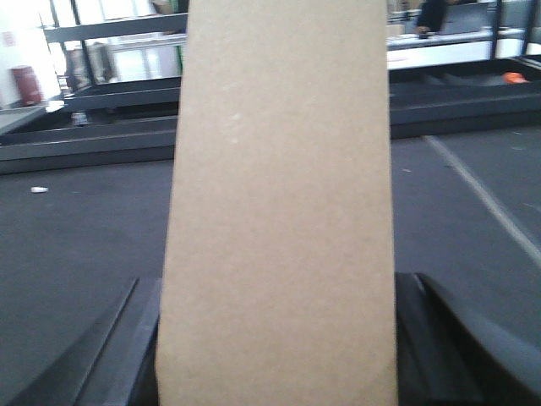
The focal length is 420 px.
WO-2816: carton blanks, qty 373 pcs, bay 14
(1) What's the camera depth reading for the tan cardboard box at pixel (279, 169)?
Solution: around 91 mm
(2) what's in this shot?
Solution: A plain tan cardboard-like object is close to the camera between dark gripper fingers, over a dark grey surface with a black rail and a bright room behind it.
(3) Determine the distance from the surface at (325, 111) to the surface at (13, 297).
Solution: around 719 mm
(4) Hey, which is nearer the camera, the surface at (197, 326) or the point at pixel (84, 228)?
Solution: the surface at (197, 326)
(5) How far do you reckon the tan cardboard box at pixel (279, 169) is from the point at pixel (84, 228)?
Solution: around 829 mm
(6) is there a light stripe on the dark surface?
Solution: Yes, there's a pale stripe on the right side.
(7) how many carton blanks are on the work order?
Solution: The work order lists 373 pcs.
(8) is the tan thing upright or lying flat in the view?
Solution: upright in the view
